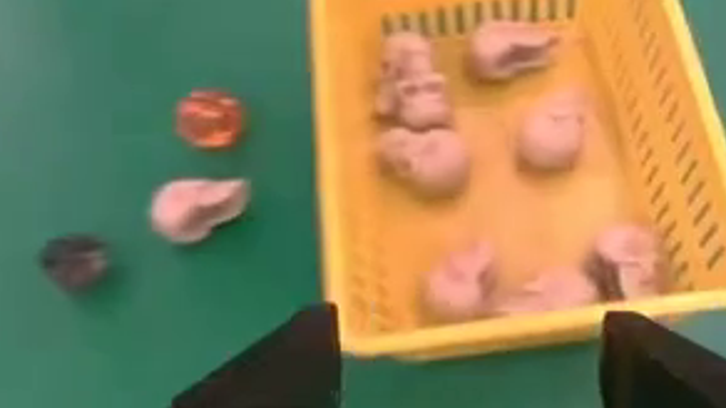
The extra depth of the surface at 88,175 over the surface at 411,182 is 4.6 centimetres.
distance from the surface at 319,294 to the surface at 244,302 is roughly 2.7 centimetres
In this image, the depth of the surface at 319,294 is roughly 28.5 centimetres.
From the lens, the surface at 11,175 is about 32.8 centimetres away.
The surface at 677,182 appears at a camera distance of 23.9 centimetres.
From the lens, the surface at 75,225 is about 31.2 centimetres away.
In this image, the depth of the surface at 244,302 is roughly 28.7 centimetres.
